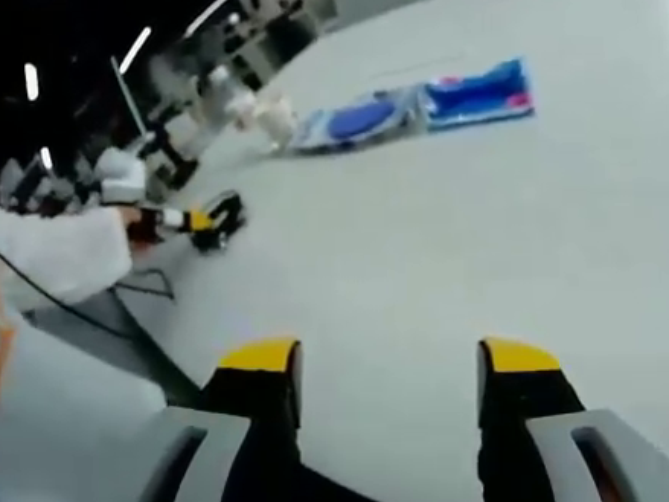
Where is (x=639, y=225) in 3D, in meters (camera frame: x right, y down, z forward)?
(0.213, -0.007, 0.152)

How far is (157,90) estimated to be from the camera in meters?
4.241

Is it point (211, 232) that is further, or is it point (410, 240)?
point (211, 232)

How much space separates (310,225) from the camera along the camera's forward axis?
1.183 feet

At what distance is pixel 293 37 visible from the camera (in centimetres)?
315.7

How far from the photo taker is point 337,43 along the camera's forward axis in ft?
2.908

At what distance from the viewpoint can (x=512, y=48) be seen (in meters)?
0.361

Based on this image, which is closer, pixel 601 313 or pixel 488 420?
pixel 488 420

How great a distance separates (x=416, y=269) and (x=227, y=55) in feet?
16.414

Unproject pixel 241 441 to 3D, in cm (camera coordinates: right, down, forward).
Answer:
(-2.2, 4.3, 6.1)

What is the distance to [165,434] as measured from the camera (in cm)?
6.0

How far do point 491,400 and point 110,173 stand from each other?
0.460 m

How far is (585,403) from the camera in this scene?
0.127 meters

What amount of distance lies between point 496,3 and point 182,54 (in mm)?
5080

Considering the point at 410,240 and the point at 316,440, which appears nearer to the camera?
the point at 316,440

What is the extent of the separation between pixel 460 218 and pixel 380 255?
0.076 metres

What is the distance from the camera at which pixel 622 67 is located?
0.220 m
